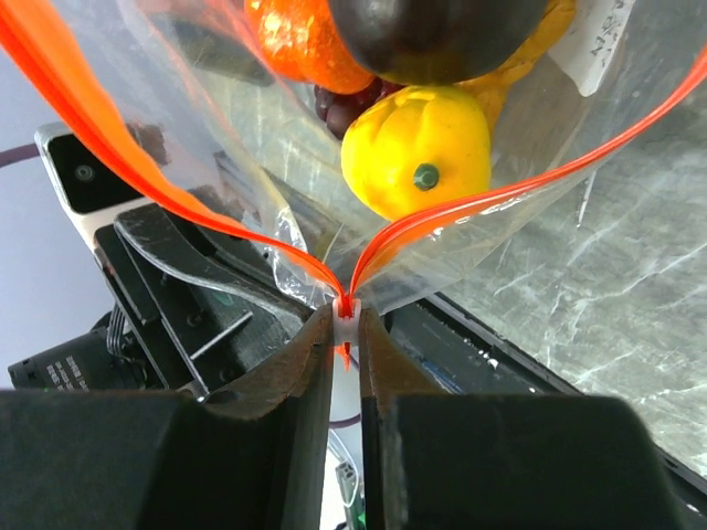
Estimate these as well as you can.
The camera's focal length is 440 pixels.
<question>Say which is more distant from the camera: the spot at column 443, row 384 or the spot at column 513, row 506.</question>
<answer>The spot at column 443, row 384.</answer>
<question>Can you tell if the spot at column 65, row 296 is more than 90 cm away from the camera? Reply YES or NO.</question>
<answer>NO.</answer>
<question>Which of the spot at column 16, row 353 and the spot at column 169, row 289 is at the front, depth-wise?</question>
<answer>The spot at column 169, row 289.</answer>
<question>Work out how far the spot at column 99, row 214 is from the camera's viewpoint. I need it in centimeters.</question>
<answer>21.8 cm.</answer>
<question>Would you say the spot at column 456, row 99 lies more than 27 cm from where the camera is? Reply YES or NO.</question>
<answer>NO.</answer>
